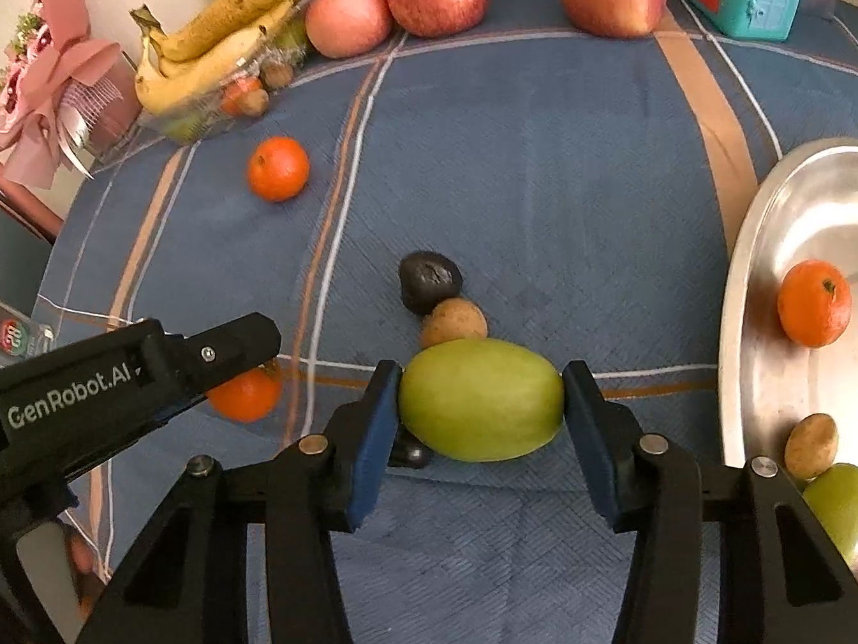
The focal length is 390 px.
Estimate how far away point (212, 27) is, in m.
0.224
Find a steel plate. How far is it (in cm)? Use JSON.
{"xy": [742, 278], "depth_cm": 11.2}
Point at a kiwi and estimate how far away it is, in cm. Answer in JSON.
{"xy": [453, 321], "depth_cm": 14.0}
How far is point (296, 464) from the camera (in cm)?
6.5
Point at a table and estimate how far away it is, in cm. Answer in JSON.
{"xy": [545, 189], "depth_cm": 17.6}
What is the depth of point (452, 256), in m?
0.173
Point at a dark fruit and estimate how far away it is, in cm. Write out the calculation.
Position in the image: (430, 280)
Opposite edges: (400, 295), (454, 263)
Apparent size = √((454 − 400)² + (295 − 263)²) = 63 px
Real size ≈ 2.6 cm
Distance = focal length × real size ÷ apparent size = 390 × 2.6 ÷ 63 = 16.1 cm
